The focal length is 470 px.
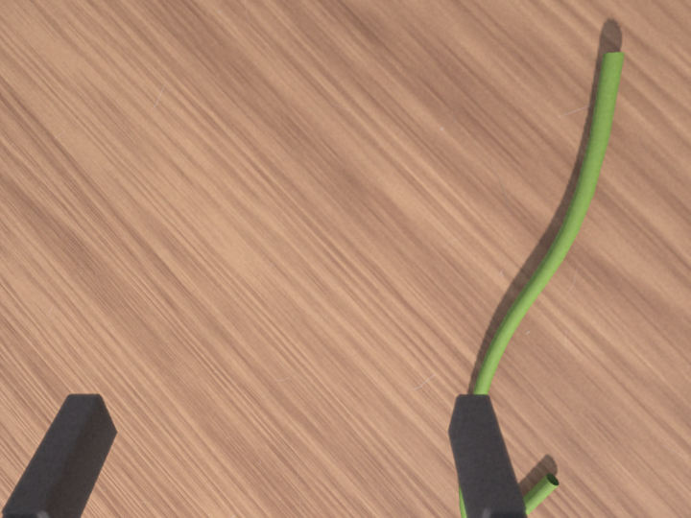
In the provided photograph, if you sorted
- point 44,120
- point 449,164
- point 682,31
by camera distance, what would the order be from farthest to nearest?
point 44,120, point 449,164, point 682,31

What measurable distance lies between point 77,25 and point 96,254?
0.395 feet

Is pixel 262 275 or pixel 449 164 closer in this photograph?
pixel 449 164

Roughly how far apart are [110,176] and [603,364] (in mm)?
245

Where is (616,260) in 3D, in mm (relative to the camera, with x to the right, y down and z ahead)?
(92, 0, 158)

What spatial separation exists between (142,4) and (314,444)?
22.5 cm

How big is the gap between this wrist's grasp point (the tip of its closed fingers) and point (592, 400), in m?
0.135

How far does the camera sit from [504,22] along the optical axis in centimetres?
15.1

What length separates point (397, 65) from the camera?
16.9 centimetres

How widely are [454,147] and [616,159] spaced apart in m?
0.052

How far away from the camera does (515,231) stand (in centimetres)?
16.9

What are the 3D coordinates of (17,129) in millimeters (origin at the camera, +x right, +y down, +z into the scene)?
(-187, -74, 266)

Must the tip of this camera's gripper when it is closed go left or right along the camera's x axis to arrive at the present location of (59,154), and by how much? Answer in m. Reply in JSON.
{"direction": "left", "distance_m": 0.145}

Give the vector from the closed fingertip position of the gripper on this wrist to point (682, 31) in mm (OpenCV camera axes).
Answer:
(109, -97, 38)

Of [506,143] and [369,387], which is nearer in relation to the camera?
[506,143]

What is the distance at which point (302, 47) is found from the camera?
182mm

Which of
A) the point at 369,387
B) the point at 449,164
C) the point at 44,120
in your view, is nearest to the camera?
the point at 449,164

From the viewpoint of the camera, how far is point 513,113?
6.22 inches

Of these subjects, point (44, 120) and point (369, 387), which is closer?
point (369, 387)

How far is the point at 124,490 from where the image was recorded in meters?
0.337

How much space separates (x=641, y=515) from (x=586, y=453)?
31 mm

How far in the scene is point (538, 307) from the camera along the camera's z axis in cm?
17.4

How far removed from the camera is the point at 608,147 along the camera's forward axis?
0.149 metres

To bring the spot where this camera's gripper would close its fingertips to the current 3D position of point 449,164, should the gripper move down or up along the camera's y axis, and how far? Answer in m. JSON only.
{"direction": "up", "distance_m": 0.066}

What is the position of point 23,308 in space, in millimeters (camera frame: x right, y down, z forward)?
(-221, 34, 320)

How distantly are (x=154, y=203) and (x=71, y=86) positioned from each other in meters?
0.073

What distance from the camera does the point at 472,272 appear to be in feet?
0.593
